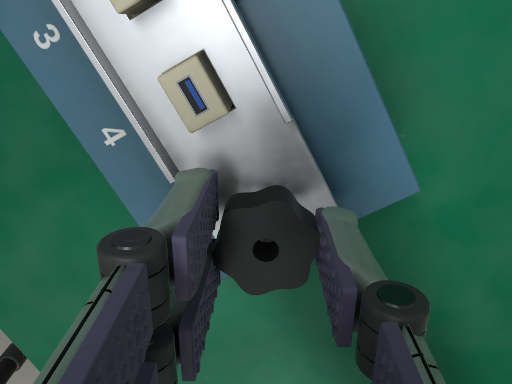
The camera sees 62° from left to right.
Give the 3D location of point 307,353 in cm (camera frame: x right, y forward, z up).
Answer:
(3.5, 28.9, -11.0)

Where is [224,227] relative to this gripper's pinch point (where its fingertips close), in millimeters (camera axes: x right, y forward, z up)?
(-13, 2, 9)

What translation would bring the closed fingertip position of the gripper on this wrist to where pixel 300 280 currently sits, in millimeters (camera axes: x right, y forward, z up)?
(12, 8, -9)

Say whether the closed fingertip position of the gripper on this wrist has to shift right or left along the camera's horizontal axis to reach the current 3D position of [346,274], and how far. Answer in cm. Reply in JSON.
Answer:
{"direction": "right", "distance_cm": 2.0}

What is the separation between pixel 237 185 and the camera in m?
0.17

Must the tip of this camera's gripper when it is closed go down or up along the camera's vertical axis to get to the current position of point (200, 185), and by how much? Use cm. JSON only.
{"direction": "up", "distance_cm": 2.2}

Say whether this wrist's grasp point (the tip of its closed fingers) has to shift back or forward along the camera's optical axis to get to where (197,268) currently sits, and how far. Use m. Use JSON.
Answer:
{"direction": "back", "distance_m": 0.024}

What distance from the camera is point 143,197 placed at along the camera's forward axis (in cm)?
18.8

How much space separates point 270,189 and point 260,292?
0.04m

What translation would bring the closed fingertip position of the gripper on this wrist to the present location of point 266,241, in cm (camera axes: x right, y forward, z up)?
(0.1, 1.9, 0.2)

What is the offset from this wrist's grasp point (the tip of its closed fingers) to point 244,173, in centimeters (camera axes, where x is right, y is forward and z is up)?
(-0.8, 3.5, 2.7)

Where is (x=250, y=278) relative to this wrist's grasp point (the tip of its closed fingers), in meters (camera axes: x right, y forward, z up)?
(-0.005, 0.009, -0.009)

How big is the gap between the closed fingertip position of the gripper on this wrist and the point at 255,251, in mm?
10

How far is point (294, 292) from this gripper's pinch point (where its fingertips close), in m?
0.15

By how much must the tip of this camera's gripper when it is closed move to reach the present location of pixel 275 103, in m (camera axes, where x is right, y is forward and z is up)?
(0.004, 0.016, 0.051)

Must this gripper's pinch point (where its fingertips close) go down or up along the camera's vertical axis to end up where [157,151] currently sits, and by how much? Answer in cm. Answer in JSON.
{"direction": "up", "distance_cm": 3.5}

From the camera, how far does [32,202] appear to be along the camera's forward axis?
0.827 feet

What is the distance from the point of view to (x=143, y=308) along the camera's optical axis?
0.08m

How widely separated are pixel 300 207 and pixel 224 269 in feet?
0.11

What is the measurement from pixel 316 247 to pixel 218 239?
3.1 cm
